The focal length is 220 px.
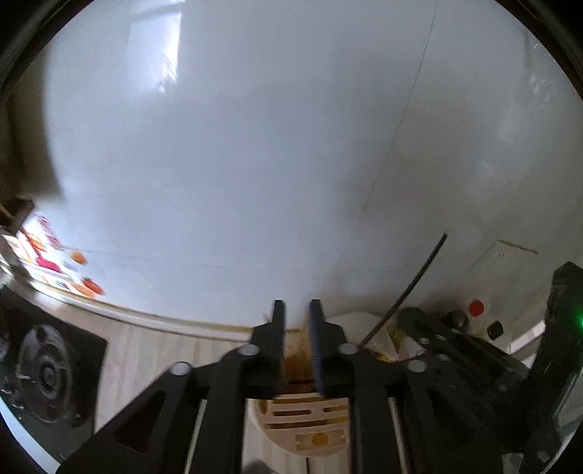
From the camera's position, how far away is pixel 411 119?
121mm

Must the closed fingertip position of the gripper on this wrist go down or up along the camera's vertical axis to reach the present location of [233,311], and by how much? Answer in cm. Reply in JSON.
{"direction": "down", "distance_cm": 6.5}

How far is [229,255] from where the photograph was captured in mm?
226

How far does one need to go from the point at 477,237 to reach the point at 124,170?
387 mm

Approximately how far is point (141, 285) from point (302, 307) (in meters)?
0.243

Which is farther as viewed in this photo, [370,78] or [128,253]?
[128,253]

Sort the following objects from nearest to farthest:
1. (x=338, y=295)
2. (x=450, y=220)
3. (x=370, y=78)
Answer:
(x=370, y=78), (x=450, y=220), (x=338, y=295)

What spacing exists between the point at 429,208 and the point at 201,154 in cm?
20.3

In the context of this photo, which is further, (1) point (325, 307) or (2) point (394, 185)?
(1) point (325, 307)

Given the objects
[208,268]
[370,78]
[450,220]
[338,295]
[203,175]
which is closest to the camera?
[370,78]

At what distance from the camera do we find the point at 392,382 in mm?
61

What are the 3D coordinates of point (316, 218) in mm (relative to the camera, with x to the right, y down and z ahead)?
(20, -24, 192)

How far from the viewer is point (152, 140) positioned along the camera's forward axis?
0.126 metres

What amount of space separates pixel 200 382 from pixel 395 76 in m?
0.186

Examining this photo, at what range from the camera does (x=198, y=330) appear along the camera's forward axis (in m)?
0.361

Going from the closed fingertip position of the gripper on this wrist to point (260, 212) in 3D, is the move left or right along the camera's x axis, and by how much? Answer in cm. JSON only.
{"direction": "left", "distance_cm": 2.7}

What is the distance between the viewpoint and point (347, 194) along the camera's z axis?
17.3cm

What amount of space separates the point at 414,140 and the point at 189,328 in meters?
0.422

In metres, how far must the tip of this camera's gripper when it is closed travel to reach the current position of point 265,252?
0.101

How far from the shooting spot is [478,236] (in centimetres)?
21.3

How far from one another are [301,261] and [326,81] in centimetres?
17.4

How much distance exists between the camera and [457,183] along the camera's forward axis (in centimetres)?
15.9

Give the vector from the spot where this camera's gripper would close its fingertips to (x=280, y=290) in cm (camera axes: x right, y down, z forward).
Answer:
(-1.5, 2.0, 14.8)

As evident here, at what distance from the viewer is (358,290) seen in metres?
0.286

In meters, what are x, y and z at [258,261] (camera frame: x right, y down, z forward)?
(-0.037, 0.015, 0.234)

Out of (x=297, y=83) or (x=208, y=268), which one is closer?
(x=297, y=83)

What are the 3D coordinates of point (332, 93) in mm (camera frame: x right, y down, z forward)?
(24, -93, 112)
